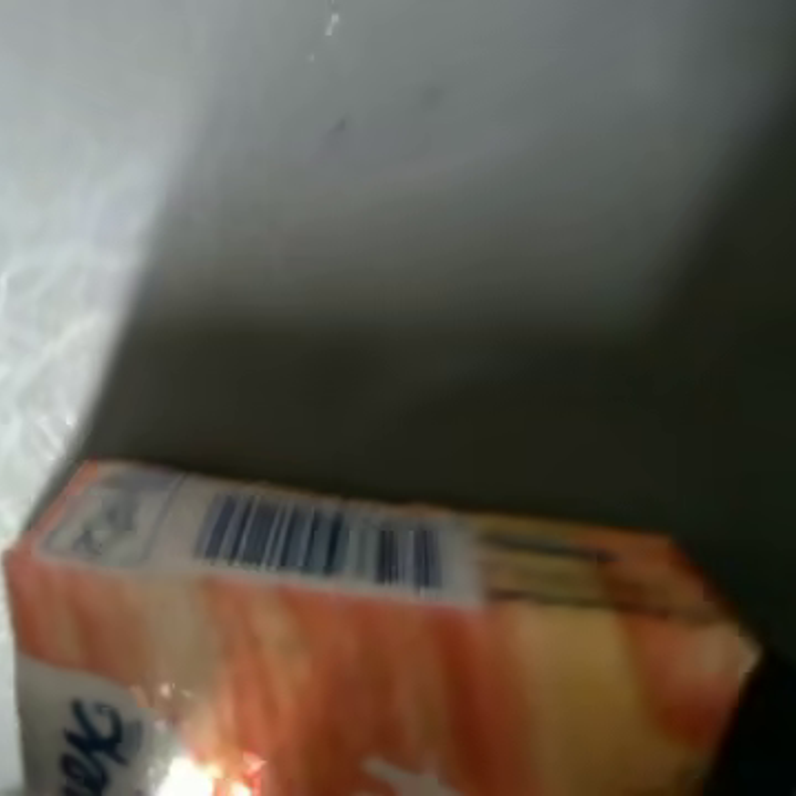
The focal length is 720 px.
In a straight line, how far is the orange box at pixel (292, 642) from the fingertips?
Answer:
Roughly 1.0 in.
